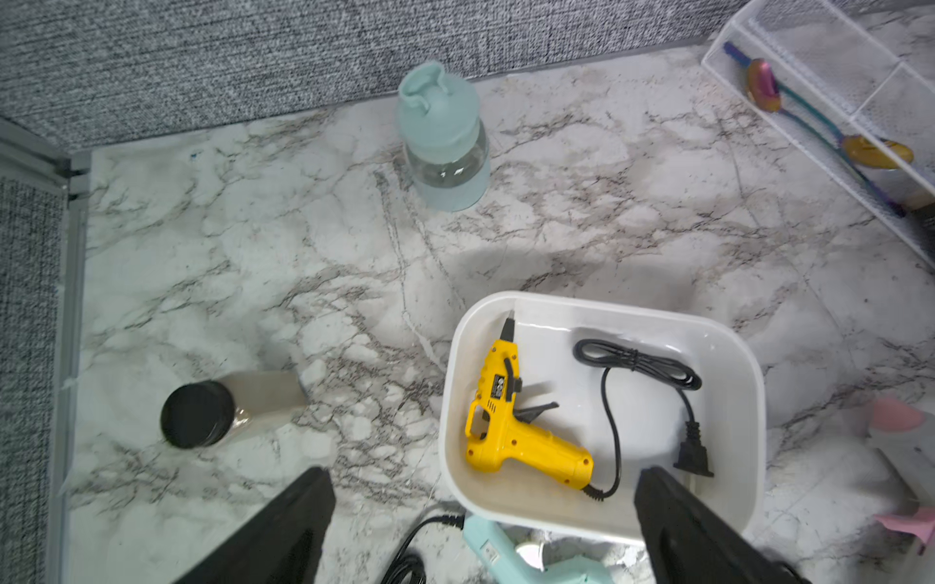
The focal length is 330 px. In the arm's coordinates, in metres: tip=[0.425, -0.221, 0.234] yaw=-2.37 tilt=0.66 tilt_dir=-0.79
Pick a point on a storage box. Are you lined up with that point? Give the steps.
Storage box: pixel (514, 495)
Spot straight below the gripper: (479, 405)
Offset right in the picture ≈ 0.029 m
Offset up in the picture ≈ -0.067 m
Picture right, in the arm's axes = (cos(yaw), sin(yaw)) = (cos(-2.37), sin(-2.37)) = (-0.717, -0.697)
Picture up, in the arm's axes = (-sin(yaw), cos(yaw)) = (0.697, -0.717)
Move = offset right × picture right + offset up × picture up = 0.029 × (-0.717, -0.697) + (-0.067) × (0.697, -0.717) = (-0.067, 0.028) m
New position = tip + move = (0.425, -0.221) + (-0.067, 0.028) = (0.358, -0.193) m
Distance to move = √((-0.067)² + 0.028²) = 0.073 m
Lined up (within 0.02 m)? 0.073 ≥ 0.02, so no
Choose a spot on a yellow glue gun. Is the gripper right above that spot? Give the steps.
Yellow glue gun: pixel (511, 439)
Spot straight below the gripper: (479, 405)
Offset right in the picture ≈ 0.027 m
Offset up in the picture ≈ -0.026 m
Picture right, in the arm's axes = (cos(yaw), sin(yaw)) = (cos(-2.37), sin(-2.37)) = (-0.717, -0.697)
Picture up, in the arm's axes = (-sin(yaw), cos(yaw)) = (0.697, -0.717)
Move = offset right × picture right + offset up × picture up = 0.027 × (-0.717, -0.697) + (-0.026) × (0.697, -0.717) = (-0.037, 0.000) m
New position = tip + move = (0.425, -0.221) + (-0.037, 0.000) = (0.388, -0.221) m
Distance to move = √((-0.037)² + 0.000²) = 0.037 m
Lined up (within 0.02 m)? 0.037 ≥ 0.02, so no
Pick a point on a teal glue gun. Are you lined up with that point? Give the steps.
Teal glue gun: pixel (495, 542)
Spot straight below the gripper: (479, 405)
Offset right in the picture ≈ 0.012 m
Offset up in the picture ≈ -0.107 m
Picture right, in the arm's axes = (cos(yaw), sin(yaw)) = (cos(-2.37), sin(-2.37)) = (-0.717, -0.697)
Picture up, in the arm's axes = (-sin(yaw), cos(yaw)) = (0.697, -0.717)
Move = offset right × picture right + offset up × picture up = 0.012 × (-0.717, -0.697) + (-0.107) × (0.697, -0.717) = (-0.083, 0.068) m
New position = tip + move = (0.425, -0.221) + (-0.083, 0.068) = (0.342, -0.153) m
Distance to move = √((-0.083)² + 0.068²) = 0.107 m
Lined up (within 0.02 m)? 0.107 ≥ 0.02, so no
